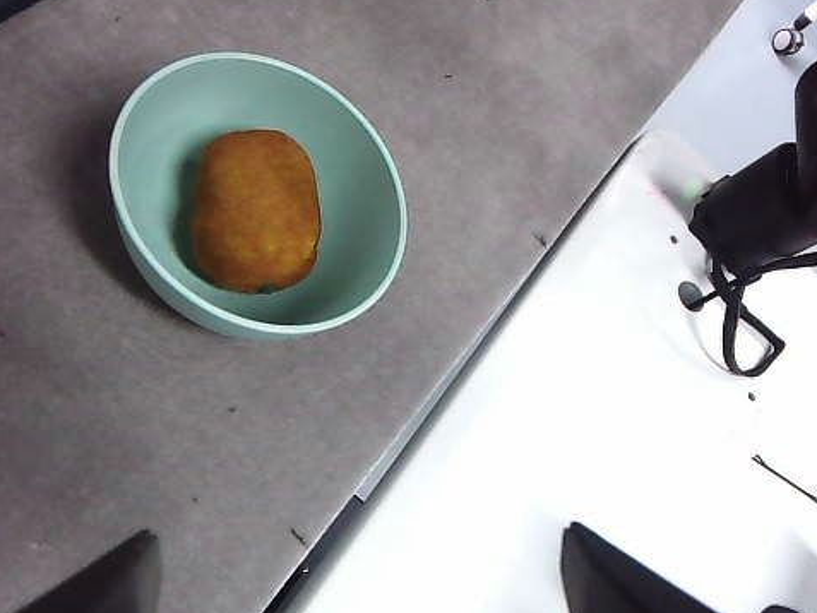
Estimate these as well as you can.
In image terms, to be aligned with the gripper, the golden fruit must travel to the right.
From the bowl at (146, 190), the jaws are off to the right as seen in the photo.
